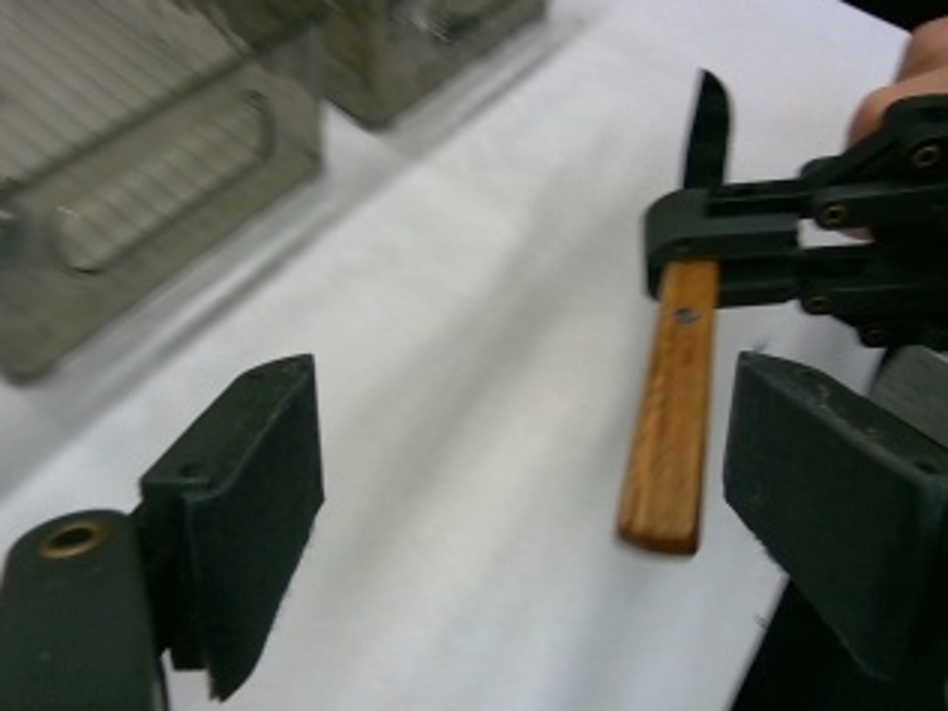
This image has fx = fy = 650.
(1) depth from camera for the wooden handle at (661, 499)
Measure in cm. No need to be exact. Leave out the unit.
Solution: 13
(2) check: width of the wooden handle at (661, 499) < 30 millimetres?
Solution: yes
